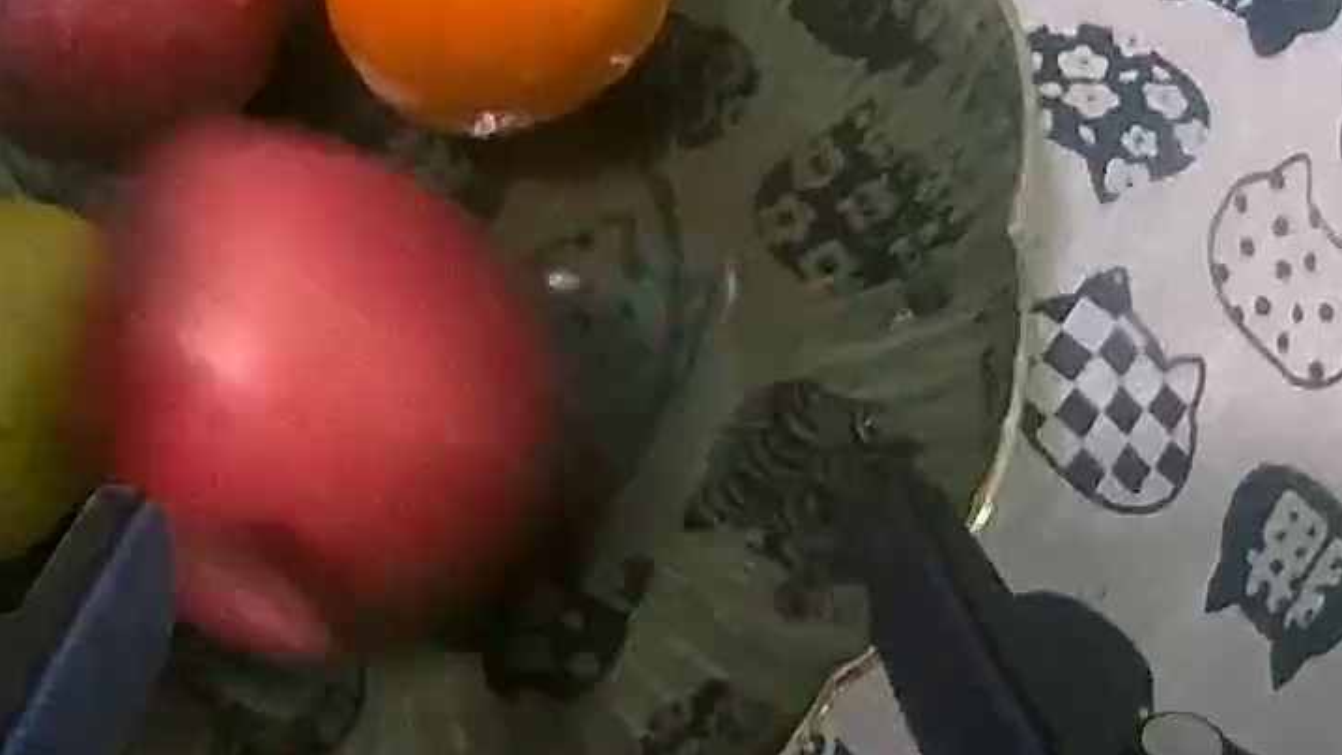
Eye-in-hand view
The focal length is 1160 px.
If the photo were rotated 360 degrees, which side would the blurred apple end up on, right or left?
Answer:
Left
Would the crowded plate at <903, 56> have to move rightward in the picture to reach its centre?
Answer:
No
